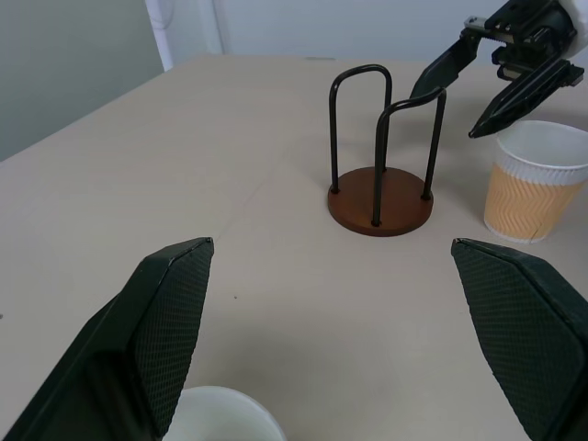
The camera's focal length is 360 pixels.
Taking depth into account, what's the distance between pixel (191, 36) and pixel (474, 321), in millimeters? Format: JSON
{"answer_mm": 989}
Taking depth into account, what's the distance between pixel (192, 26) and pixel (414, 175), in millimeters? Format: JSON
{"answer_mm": 762}
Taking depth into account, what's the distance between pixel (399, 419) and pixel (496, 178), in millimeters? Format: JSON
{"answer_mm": 203}
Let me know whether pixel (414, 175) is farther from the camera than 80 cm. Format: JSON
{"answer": false}
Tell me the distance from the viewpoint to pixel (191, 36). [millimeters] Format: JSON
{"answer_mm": 897}
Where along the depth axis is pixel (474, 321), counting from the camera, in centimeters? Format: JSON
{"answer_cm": 9.3}
